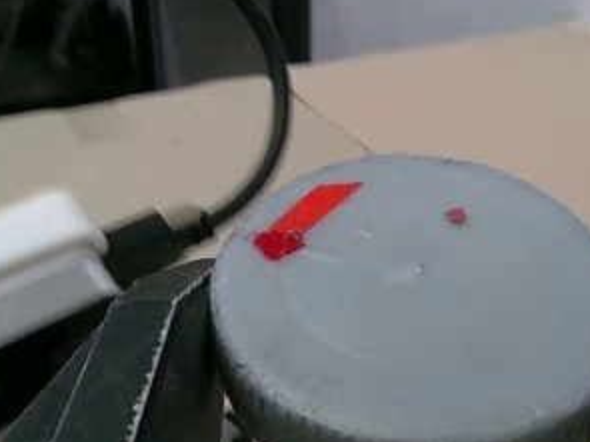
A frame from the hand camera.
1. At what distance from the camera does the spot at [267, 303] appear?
8.6 cm.
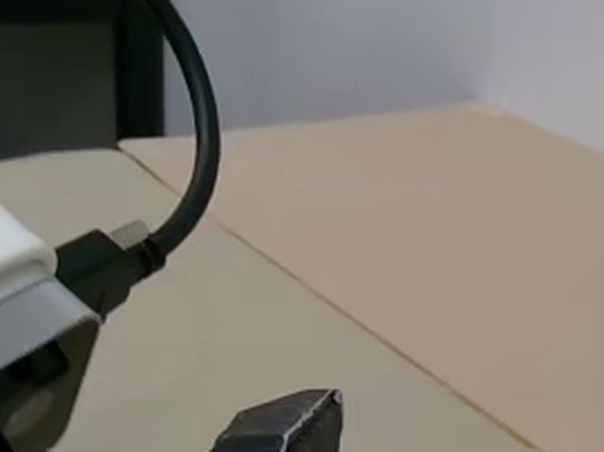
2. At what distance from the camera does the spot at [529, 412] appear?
40.5 cm.
